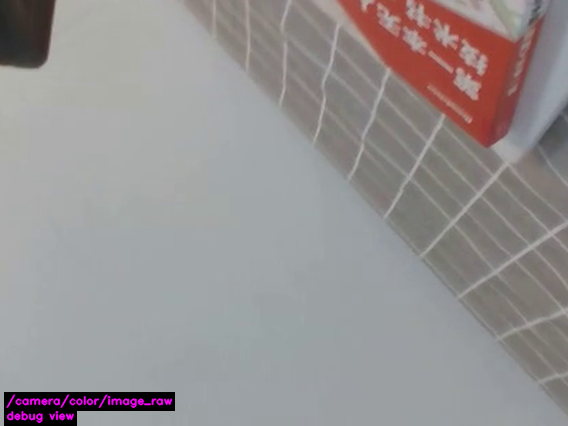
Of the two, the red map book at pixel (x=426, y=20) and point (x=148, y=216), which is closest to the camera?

The red map book at pixel (x=426, y=20)

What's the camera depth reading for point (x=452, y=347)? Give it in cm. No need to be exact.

74cm

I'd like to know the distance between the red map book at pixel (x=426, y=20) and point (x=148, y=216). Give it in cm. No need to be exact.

42cm

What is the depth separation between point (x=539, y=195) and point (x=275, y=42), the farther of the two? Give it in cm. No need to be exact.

17cm

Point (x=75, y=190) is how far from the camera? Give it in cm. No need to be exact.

75cm

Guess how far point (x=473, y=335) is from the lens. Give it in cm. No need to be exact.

75cm

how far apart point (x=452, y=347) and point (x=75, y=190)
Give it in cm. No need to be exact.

36cm

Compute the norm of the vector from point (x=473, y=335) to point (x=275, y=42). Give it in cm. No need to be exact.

31cm

